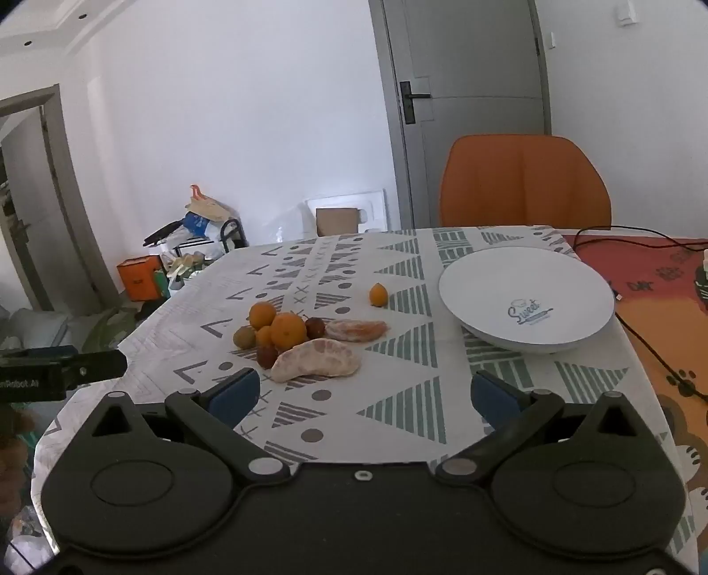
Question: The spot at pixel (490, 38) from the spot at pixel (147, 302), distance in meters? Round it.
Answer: approx. 2.9 m

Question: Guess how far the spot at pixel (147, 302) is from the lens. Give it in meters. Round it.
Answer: approx. 2.2 m

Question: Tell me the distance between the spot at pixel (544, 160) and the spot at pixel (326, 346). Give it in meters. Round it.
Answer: approx. 0.8 m

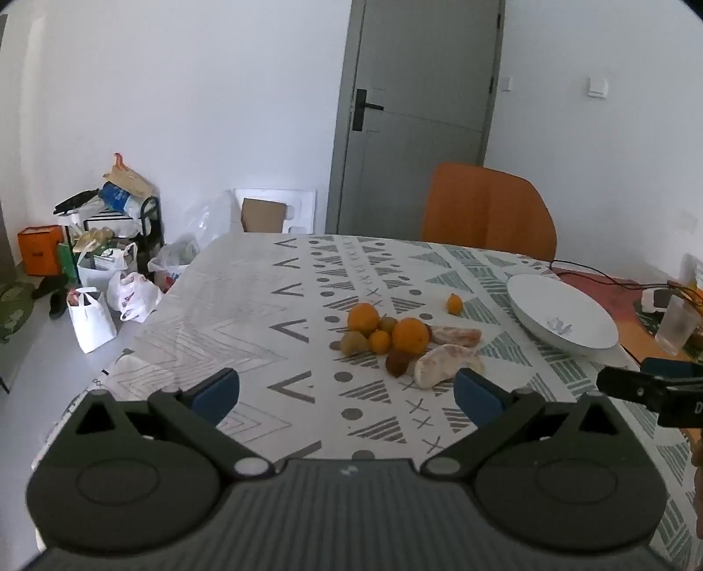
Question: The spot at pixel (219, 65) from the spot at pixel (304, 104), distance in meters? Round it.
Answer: approx. 0.5 m

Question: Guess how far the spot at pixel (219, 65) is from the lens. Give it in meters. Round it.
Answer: approx. 1.3 m

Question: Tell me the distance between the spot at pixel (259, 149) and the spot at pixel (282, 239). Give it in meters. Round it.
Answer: approx. 1.3 m

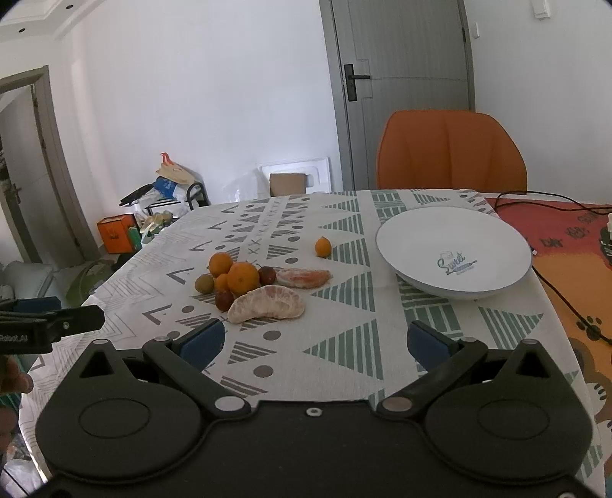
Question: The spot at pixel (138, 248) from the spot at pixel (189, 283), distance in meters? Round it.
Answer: approx. 2.2 m

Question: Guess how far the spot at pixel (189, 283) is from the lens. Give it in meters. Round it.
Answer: approx. 0.4 m

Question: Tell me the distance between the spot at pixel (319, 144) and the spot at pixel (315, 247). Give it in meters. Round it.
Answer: approx. 1.5 m

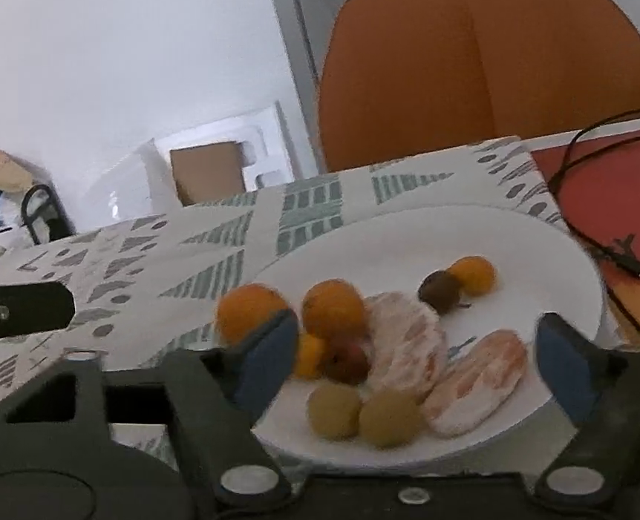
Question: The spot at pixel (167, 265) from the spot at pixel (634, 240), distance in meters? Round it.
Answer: approx. 0.4 m

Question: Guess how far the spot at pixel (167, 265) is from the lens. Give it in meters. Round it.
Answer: approx. 0.5 m

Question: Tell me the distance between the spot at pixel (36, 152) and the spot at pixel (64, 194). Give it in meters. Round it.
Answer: approx. 0.2 m

